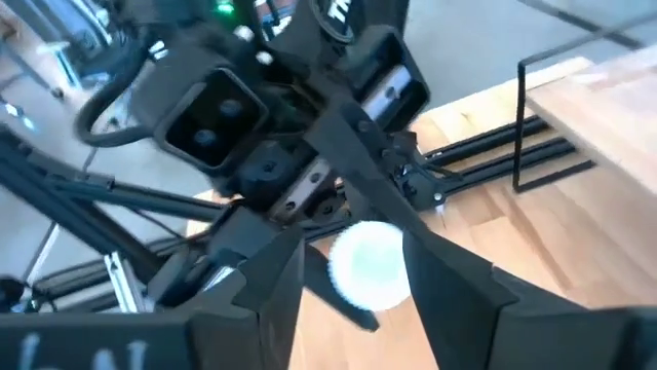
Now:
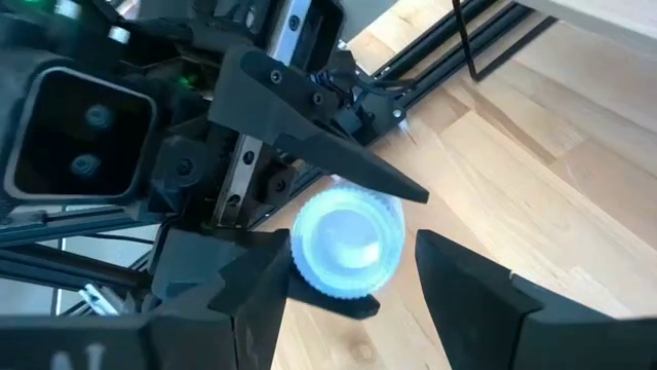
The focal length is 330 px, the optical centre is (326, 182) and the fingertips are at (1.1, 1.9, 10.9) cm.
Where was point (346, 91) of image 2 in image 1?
[400, 165]
